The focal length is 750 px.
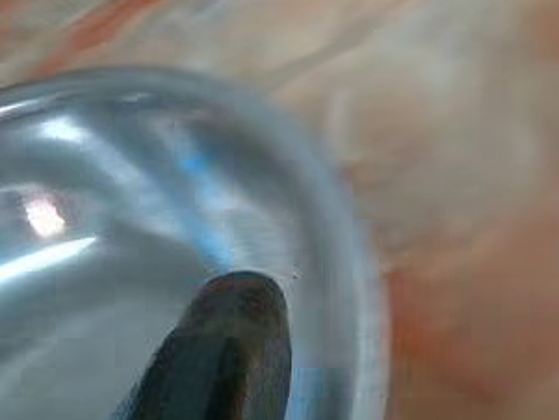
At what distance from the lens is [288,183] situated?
6.37 inches

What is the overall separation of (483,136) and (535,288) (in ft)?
0.162

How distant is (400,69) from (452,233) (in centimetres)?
6.6

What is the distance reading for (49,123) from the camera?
17.4 cm

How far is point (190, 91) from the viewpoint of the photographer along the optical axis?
16.7cm

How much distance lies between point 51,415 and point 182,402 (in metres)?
0.123

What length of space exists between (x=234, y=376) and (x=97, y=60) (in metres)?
0.228

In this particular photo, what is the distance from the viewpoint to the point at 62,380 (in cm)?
18.3

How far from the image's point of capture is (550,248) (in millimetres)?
154

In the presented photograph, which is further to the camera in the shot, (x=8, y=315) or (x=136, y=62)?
(x=136, y=62)

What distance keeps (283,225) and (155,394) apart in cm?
9.7

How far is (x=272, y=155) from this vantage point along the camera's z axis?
162mm

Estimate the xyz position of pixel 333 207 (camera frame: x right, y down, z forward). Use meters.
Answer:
(0.011, 0.000, 0.155)

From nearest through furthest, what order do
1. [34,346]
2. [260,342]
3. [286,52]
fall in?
[260,342], [34,346], [286,52]

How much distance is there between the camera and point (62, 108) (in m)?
0.172

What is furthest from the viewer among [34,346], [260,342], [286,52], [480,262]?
[286,52]

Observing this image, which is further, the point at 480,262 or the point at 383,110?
the point at 383,110

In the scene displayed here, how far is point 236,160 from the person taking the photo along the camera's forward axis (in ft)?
0.553

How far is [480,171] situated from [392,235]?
27 millimetres

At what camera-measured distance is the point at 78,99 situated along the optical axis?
170 millimetres

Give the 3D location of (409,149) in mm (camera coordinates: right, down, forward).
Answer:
(33, -15, 189)

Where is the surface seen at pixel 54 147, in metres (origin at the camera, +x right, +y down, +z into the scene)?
(-0.051, -0.014, 0.178)

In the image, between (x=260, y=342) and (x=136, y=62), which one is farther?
(x=136, y=62)
